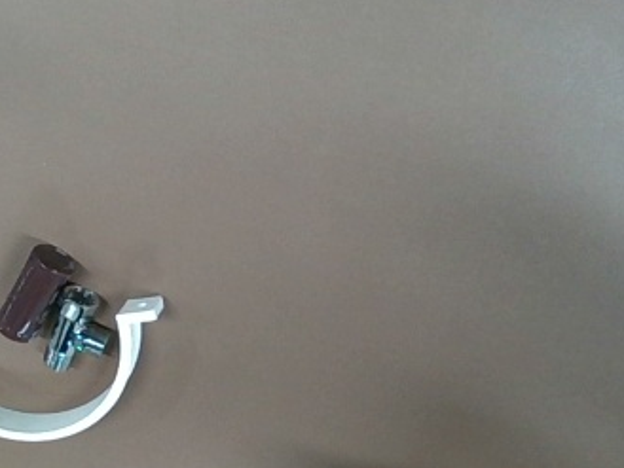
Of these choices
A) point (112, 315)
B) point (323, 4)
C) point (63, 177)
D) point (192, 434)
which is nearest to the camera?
point (323, 4)

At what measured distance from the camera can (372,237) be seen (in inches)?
18.15

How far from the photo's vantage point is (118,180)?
17.59 inches

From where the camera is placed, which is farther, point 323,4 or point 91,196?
point 91,196

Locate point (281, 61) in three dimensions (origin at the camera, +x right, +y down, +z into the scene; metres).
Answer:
(-0.018, -0.097, 0.427)

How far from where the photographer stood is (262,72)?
0.429 meters

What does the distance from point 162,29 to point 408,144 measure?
156 millimetres

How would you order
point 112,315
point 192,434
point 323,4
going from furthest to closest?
point 192,434
point 112,315
point 323,4

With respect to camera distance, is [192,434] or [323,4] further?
[192,434]

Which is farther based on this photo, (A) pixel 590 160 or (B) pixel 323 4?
(A) pixel 590 160

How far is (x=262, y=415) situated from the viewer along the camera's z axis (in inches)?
19.72

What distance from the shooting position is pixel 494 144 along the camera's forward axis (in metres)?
0.445

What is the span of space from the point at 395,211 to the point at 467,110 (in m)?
0.070

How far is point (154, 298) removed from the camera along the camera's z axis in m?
0.467

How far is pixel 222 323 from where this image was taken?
1.568 feet

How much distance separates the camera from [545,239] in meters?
0.464

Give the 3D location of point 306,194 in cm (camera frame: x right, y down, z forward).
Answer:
(-0.5, -2.3, 45.2)

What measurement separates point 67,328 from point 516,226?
28.7 centimetres

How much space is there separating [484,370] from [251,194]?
192 millimetres

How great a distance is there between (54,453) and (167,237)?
19.3cm

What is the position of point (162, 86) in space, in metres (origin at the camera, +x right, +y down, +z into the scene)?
(-0.088, -0.086, 0.429)

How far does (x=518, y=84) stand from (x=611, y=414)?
0.229m

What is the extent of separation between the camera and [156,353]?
0.485m
